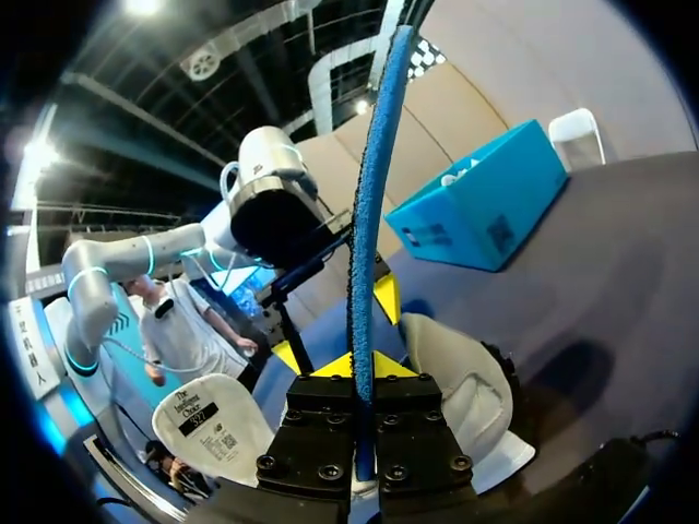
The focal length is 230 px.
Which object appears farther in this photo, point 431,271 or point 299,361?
point 431,271

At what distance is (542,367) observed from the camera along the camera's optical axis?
13.1 centimetres

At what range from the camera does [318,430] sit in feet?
0.20

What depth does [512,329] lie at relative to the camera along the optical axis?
0.19 metres

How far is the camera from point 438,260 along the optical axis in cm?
47.5

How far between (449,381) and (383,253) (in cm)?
193.5

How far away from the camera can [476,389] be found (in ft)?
0.29

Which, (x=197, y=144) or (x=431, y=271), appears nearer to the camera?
(x=431, y=271)

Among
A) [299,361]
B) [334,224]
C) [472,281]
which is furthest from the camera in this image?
[472,281]

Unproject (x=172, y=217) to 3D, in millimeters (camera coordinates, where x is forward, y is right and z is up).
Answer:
(4384, -5105, 1342)

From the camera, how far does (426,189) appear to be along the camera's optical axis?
0.63 m

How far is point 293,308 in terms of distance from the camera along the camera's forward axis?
82.69 inches

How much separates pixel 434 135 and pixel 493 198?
7.489 ft

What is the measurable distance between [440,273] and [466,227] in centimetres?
15.4

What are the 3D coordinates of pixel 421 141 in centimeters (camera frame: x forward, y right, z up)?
(209.0, 58.2, 132.5)

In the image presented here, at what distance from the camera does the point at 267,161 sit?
245mm

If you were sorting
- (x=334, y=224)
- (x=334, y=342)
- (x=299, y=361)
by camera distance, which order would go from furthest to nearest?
(x=334, y=342) → (x=334, y=224) → (x=299, y=361)

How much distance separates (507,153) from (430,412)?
14.38 inches

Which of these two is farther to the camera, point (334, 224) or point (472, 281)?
point (472, 281)

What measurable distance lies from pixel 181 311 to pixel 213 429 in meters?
1.27

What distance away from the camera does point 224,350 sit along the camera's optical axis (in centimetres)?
102.2

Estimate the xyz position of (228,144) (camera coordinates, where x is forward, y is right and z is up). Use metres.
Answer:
(4.159, -3.218, 2.927)

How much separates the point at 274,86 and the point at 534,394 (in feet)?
18.26
